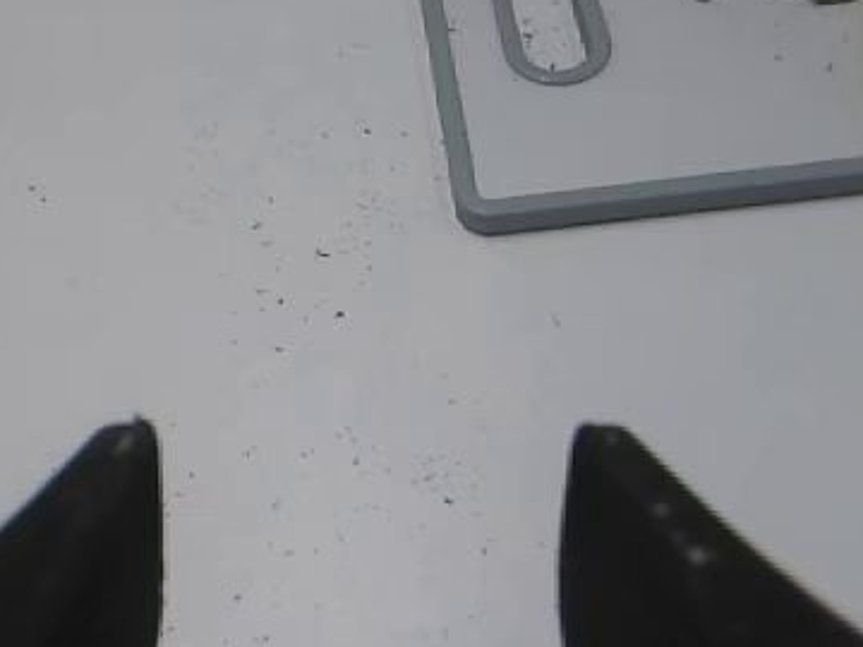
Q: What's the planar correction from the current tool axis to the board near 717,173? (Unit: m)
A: To line the gripper up with the board near 717,173 in its own frame, it should move 0.124 m to the right and 0.059 m down.
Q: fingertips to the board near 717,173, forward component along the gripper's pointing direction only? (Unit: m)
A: That'd be 0.278 m.
